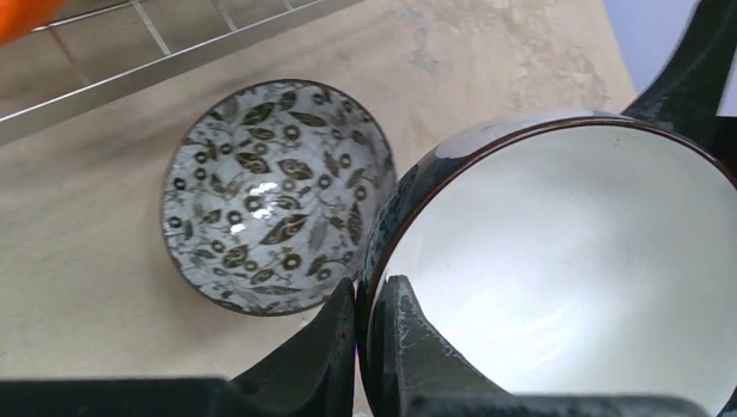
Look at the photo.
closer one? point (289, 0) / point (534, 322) point (534, 322)
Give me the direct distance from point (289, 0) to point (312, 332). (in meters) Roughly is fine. 0.30
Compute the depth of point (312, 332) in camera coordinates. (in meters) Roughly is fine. 0.10
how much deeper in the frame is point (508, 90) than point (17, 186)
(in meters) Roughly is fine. 0.23
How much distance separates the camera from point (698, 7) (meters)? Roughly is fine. 0.21
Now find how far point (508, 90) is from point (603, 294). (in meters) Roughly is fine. 0.35
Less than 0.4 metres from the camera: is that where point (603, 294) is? Yes.
